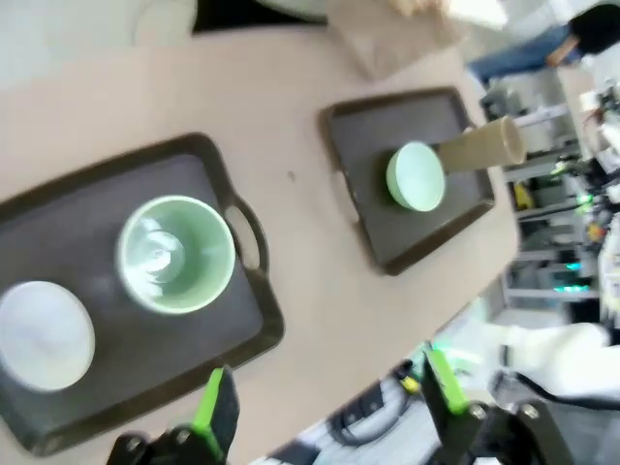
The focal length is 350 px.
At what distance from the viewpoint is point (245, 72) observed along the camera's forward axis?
1.539 ft

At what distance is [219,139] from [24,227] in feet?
0.879

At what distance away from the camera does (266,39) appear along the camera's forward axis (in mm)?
487

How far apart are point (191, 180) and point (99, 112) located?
148 millimetres

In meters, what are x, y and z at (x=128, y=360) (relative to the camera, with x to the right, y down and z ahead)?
(-0.202, 0.140, 0.355)

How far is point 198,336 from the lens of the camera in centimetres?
40.7

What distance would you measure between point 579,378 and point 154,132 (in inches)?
33.30

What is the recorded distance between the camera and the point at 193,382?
0.384 metres

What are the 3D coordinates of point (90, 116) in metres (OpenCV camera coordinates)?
(-0.255, -0.147, 0.349)

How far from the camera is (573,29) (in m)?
1.271

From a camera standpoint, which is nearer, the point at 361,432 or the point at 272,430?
the point at 272,430

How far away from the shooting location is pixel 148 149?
0.388 meters

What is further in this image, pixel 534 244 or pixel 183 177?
pixel 534 244

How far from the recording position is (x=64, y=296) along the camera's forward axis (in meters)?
0.296

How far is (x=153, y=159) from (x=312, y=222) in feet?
0.752

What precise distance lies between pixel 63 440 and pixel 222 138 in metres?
0.432

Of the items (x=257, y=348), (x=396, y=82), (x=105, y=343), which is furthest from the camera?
(x=396, y=82)

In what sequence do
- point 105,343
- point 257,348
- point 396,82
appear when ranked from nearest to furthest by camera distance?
point 105,343
point 257,348
point 396,82

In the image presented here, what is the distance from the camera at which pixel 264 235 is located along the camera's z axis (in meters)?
0.456

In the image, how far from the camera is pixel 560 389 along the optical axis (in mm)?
532

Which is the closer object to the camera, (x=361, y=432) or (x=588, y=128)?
(x=361, y=432)

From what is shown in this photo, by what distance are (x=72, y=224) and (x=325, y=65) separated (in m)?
0.444

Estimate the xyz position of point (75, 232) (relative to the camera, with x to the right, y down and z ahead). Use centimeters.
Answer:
(-25.3, -0.8, 33.2)
